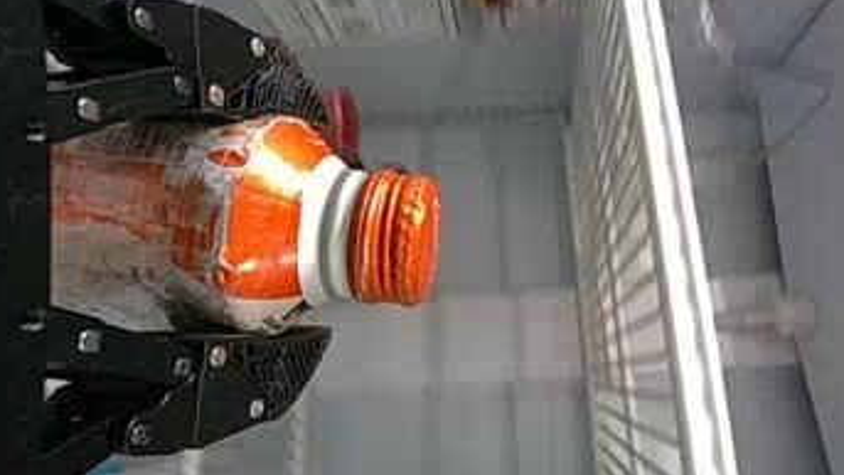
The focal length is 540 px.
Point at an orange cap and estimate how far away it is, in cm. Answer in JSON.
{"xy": [392, 242], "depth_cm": 14.5}
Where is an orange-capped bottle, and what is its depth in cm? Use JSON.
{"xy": [222, 220], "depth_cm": 12.8}
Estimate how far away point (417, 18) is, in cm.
41.6
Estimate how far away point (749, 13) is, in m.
0.430
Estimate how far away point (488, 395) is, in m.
0.518
